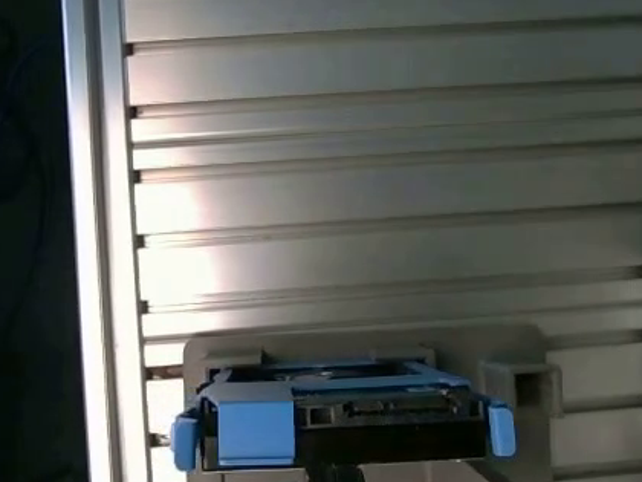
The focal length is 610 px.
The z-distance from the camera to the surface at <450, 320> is 0.372 m.
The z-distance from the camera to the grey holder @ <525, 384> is 0.352 m.
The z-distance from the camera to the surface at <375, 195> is 0.375 m.
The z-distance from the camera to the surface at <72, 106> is 0.363 m.
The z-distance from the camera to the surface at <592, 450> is 0.371 m.
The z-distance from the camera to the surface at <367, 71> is 0.381 m.
